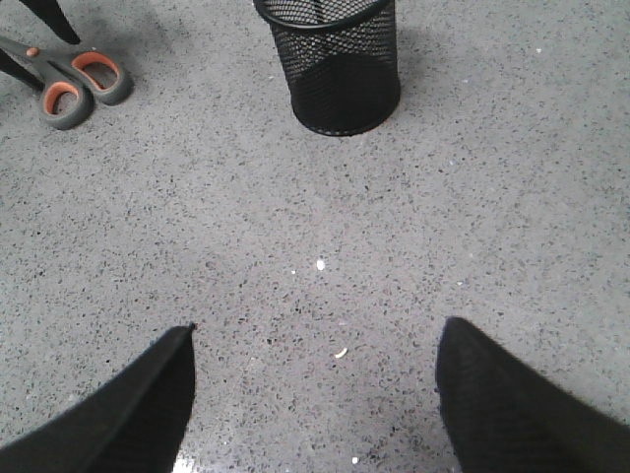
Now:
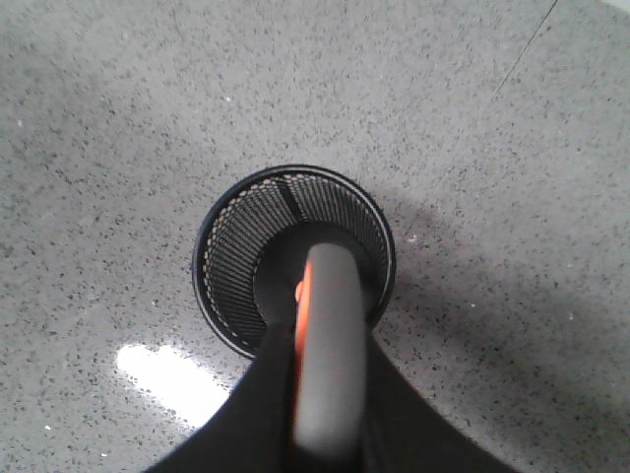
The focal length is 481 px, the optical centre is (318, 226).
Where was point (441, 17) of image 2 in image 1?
out of view
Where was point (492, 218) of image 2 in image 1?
[475, 26]
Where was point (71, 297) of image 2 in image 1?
[147, 142]
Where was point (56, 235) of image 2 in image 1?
[130, 108]
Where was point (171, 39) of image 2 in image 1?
out of view
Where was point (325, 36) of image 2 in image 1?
out of view
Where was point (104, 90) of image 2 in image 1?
[159, 20]
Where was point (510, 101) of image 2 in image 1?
out of view
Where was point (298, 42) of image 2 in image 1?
out of view
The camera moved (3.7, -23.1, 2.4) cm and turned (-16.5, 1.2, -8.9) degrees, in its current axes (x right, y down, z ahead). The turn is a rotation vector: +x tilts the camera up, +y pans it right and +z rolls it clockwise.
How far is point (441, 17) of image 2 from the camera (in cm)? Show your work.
In image 1: out of view, so can't triangulate
Depth by eye ~ 33.8 cm
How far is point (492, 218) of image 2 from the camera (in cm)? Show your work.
In image 1: (475, 26)
Lens distortion: small
Corrected for the turn = (475, 26) rotated by (16.5, -1.2, 8.9) degrees = (536, -128)
Shift in y = -128 - 218 = -346 px
Pixels from centre = -128 - 226 = -354 px
Depth = (focal length * move down - pixels from centre * move ahead) / shift = (481 * (-23.1) - (-354) * 2.4) / (-346) = (-11111.1 - (-849.6)) / (-346) = -10261.5 / (-346) = 29.7 cm
